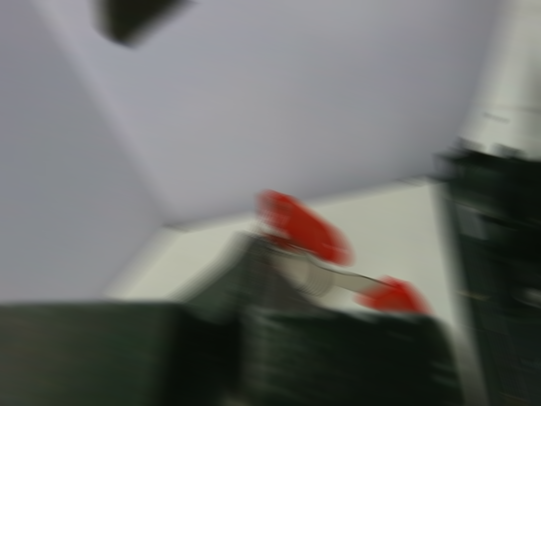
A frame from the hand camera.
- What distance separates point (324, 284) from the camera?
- 14.9 cm.
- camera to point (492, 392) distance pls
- It's 30.1 cm away.
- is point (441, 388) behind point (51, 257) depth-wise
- No
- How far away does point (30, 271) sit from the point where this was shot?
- Approximately 63.4 cm.
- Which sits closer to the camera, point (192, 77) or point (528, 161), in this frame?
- I'd say point (528, 161).
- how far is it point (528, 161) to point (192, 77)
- Just about 64.6 cm.
